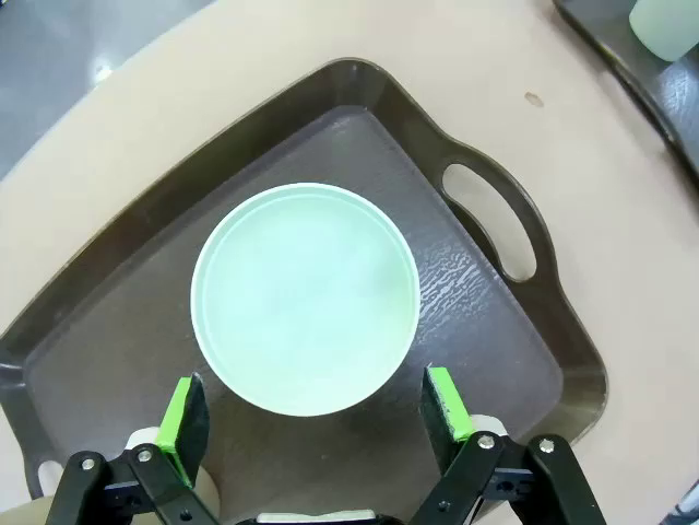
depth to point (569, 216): 24.2 cm
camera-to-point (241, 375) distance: 18.5 cm
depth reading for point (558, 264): 23.8 cm
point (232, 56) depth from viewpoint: 27.3 cm
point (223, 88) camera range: 26.9 cm
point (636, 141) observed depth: 24.5 cm
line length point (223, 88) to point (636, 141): 32.9 cm
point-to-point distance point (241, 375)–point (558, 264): 20.9 cm
